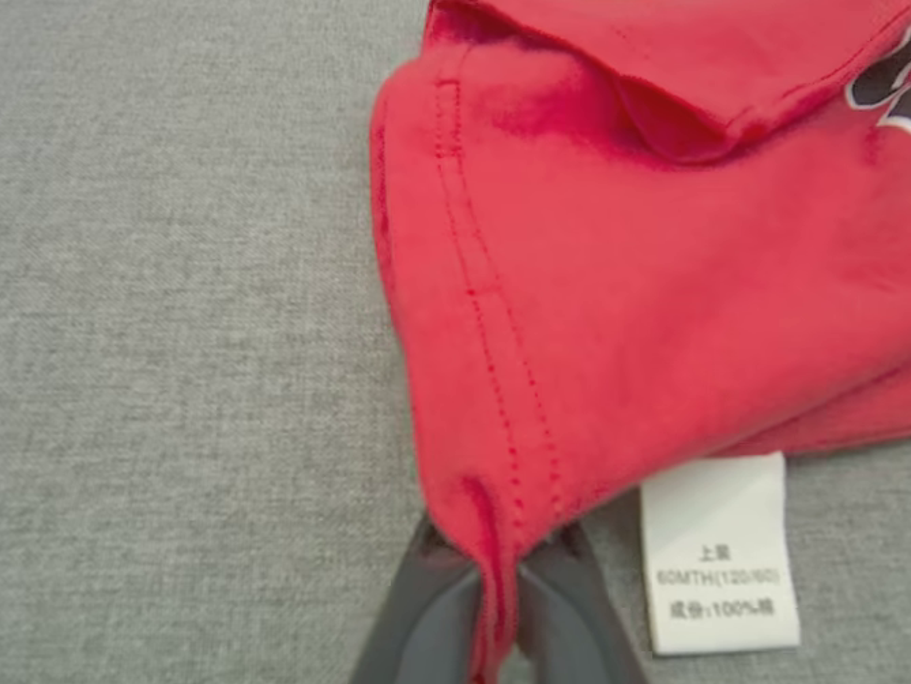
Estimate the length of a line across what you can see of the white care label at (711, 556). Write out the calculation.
Real span ≈ 2.5 cm
Opposite edges: (641, 563), (788, 550)
Span in the image = √((788 − 641)² + (563 − 550)²) = 148 px
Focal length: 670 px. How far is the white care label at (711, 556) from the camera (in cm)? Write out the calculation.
Distance = focal length × real span / span in the image = 670 × 2.5 / 148 = 11.3 cm
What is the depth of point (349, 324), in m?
0.14
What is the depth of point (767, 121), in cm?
16.4
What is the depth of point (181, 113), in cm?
17.6
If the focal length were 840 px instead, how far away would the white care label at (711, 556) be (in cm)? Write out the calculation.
Distance = focal length × real span / span in the image = 840 × 2.5 / 148 = 14.2 cm
